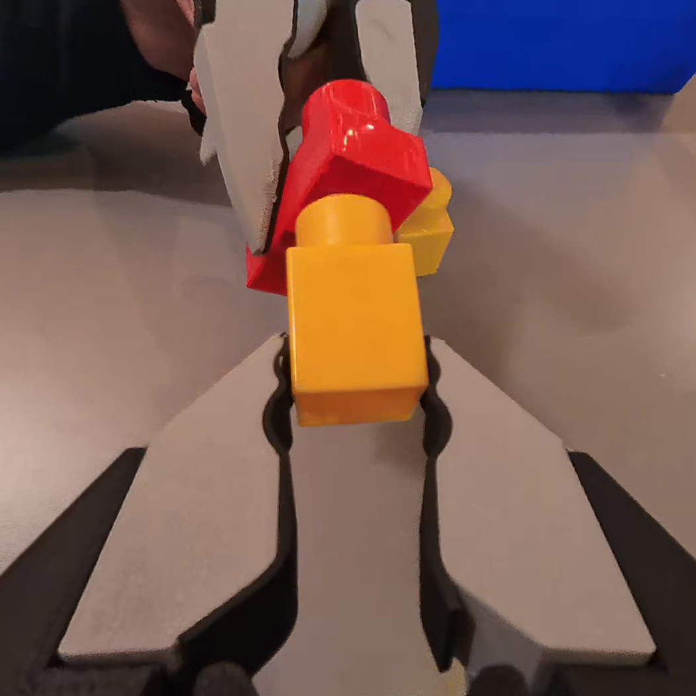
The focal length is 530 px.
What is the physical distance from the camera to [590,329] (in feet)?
1.010

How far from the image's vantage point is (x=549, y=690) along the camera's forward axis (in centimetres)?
6.0

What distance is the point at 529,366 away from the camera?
0.291m

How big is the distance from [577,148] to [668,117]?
0.092 meters

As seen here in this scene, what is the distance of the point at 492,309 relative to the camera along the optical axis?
0.307 metres

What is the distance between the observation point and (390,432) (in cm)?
26.3

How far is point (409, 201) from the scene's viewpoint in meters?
0.154

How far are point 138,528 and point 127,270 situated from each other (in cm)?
24.2

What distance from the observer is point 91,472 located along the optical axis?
238mm

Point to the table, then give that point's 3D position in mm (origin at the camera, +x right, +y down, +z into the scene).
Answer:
[618,307], at (163, -23, 318)

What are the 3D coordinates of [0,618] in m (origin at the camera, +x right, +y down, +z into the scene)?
(-0.043, 0.034, 0.064)

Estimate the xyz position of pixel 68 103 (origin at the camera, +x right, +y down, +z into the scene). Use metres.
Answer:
(-0.145, -0.126, 0.296)

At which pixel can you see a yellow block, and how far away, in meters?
[353, 327], 0.124 meters

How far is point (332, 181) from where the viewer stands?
0.146 metres
